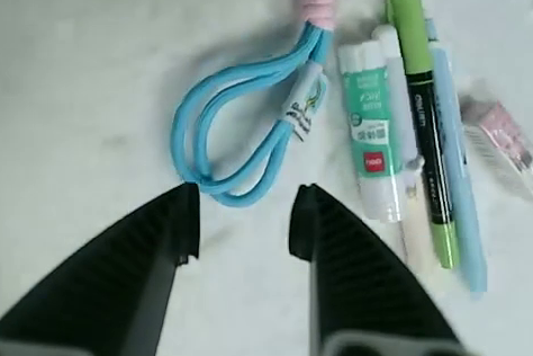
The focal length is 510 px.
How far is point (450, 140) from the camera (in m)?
0.246
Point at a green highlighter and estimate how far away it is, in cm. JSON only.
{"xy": [422, 107], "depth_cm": 23.9}
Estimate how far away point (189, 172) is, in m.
0.212
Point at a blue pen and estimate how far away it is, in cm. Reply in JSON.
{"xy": [454, 163], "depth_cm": 24.7}
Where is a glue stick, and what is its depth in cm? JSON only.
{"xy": [370, 131], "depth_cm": 22.5}
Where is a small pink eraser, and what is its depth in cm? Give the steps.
Position in the image: (505, 147)
Edge pixels: (489, 165), (526, 135)
Apparent size = √((526 − 489)² + (165 − 135)²) = 48 px
True size ≈ 2.4 cm
Depth = focal length × true size / apparent size = 510 × 2.4 / 48 = 25.5 cm
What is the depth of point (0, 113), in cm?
19.5
